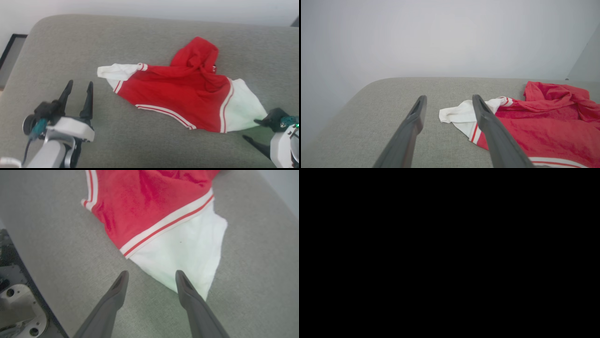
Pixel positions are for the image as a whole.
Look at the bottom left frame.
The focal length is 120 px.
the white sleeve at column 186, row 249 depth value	17 cm.
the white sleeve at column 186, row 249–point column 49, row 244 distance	21 cm.
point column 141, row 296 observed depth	17 cm.
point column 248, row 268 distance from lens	18 cm.
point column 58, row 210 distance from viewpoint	18 cm.
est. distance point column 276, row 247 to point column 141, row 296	26 cm.
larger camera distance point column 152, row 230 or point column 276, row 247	Point column 276, row 247.
